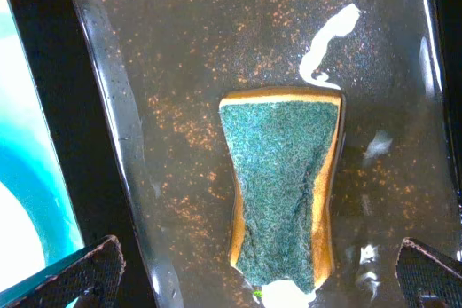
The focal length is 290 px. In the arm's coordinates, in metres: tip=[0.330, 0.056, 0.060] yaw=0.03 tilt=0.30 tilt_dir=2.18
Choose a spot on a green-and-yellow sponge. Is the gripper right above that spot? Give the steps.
Green-and-yellow sponge: at (282, 193)
Where the gripper would land: (271, 211)
Gap right in the image ≈ 0.005 m
Gap up in the image ≈ 0.009 m
Image right, in the arm's axes = (cos(yaw), sin(yaw)) = (cos(0.03), sin(0.03)) = (1.000, 0.030)
Image up, in the arm's axes = (-sin(yaw), cos(yaw)) = (-0.030, 1.000)
Move = gap right × image right + gap up × image up = 0.005 × (1.000, 0.030) + 0.009 × (-0.030, 1.000) = (0.005, 0.009) m
New position = tip + move = (0.330, 0.056) + (0.005, 0.009) = (0.335, 0.065) m
Length of the move = √(0.005² + 0.009²) = 0.010 m
Lined up (within 0.02 m)? 0.010 < 0.02, so yes
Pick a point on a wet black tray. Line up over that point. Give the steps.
Wet black tray: at (154, 77)
Where the gripper would land: (271, 211)
Gap right in the image ≈ -0.069 m
Gap up in the image ≈ 0.061 m
Image right, in the arm's axes = (cos(yaw), sin(yaw)) = (cos(0.03), sin(0.03)) = (1.000, 0.030)
Image up, in the arm's axes = (-sin(yaw), cos(yaw)) = (-0.030, 1.000)
Move = gap right × image right + gap up × image up = -0.069 × (1.000, 0.030) + 0.061 × (-0.030, 1.000) = (-0.071, 0.059) m
New position = tip + move = (0.330, 0.056) + (-0.071, 0.059) = (0.259, 0.115) m
Length of the move = √((-0.071)² + 0.059²) = 0.092 m
Lined up before the move (within 0.02 m)? 0.092 ≥ 0.02, so no
